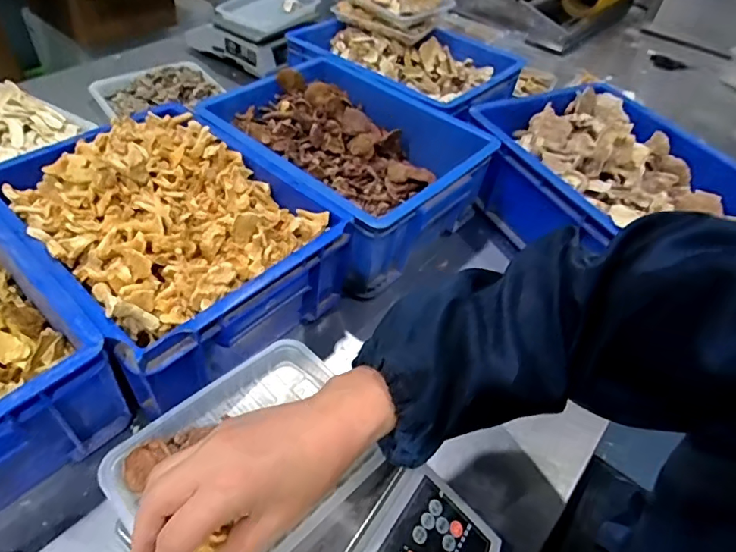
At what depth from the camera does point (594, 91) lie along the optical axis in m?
0.774

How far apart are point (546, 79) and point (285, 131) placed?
0.619m

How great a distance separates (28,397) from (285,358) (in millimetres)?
193

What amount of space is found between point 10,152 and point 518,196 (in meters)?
0.747

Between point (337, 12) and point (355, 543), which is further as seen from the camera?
point (337, 12)

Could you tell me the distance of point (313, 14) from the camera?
1023 millimetres

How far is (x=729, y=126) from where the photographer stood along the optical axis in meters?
1.013

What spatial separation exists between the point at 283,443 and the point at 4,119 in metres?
0.786

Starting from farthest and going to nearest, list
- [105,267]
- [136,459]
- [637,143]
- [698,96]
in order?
[698,96] → [637,143] → [105,267] → [136,459]

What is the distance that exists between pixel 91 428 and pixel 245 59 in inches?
30.64

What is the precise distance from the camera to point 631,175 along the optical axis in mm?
709

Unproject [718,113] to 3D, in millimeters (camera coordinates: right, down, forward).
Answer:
(685, -319, 1014)

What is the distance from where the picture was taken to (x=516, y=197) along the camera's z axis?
0.678m

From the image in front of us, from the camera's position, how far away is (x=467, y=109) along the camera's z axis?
0.718 m

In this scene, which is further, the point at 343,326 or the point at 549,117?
the point at 549,117

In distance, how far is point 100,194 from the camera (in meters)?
0.489

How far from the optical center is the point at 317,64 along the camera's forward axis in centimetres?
78.6

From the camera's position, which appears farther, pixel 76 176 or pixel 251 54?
pixel 251 54

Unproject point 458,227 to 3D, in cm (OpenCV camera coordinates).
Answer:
(12.8, -6.8, 71.3)

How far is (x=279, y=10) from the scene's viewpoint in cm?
101.7

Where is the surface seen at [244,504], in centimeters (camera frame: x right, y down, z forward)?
(-6.6, 12.1, 25.8)

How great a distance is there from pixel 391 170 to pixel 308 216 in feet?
0.768

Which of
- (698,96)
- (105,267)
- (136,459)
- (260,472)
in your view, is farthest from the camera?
(698,96)
